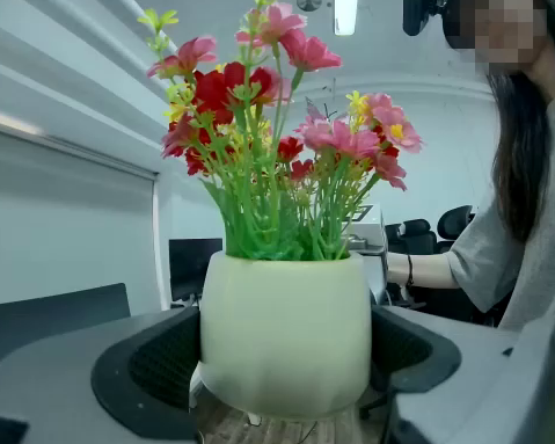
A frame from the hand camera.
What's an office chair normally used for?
Sitting on, usually while working at a desk.
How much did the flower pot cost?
Can't tell the price from a photo.
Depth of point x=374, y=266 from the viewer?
approximately 181 mm
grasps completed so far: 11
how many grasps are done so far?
11 grasps
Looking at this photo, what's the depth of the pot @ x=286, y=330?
approximately 61 mm
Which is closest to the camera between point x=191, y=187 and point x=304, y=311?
point x=304, y=311
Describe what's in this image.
A gripper's dark jaws are around a pale pot of pink, red and yellow flowers in an office-like room, with a long-haired person at the right.
